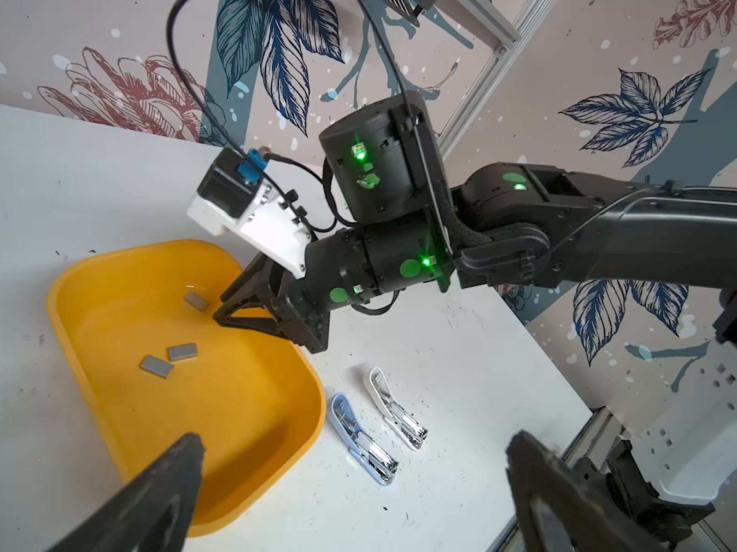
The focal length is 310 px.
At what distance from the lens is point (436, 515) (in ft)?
1.189

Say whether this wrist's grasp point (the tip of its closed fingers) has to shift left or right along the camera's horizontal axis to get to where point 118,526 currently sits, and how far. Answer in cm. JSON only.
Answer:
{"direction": "left", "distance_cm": 4.5}

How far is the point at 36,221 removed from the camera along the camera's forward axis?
326 millimetres

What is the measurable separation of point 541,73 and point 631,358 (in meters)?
0.621

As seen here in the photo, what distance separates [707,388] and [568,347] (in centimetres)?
46.5

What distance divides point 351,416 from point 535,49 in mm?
864

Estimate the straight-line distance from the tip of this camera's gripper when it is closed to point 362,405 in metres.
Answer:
0.324

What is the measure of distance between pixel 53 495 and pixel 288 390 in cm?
19.4

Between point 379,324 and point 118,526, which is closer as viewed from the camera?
point 118,526

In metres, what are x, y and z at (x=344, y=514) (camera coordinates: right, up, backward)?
(-0.025, -0.222, -0.313)

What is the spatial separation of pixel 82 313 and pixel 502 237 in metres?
0.370

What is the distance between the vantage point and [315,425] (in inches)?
11.55

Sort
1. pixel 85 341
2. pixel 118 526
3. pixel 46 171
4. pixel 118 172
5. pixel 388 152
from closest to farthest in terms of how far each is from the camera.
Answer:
pixel 118 526 < pixel 388 152 < pixel 85 341 < pixel 46 171 < pixel 118 172

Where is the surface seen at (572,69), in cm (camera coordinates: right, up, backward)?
(44.3, 42.3, -69.2)

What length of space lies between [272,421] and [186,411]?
8.5cm

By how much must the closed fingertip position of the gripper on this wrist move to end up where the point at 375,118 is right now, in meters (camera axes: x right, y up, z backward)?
(0.009, 0.133, -0.082)

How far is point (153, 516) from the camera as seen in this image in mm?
72

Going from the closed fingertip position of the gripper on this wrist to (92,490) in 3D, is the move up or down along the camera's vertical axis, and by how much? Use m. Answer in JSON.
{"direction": "down", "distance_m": 0.105}

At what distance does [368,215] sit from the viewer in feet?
0.688

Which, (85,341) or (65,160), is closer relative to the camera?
(85,341)

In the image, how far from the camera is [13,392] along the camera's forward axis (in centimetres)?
23.8

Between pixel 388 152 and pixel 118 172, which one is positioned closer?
pixel 388 152

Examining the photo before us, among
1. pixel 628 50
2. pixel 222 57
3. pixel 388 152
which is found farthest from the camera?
pixel 628 50

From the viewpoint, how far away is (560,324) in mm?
760

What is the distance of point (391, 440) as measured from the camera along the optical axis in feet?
1.283

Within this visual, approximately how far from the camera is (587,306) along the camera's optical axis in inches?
28.19

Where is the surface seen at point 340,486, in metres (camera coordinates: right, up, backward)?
(-0.030, -0.205, -0.327)
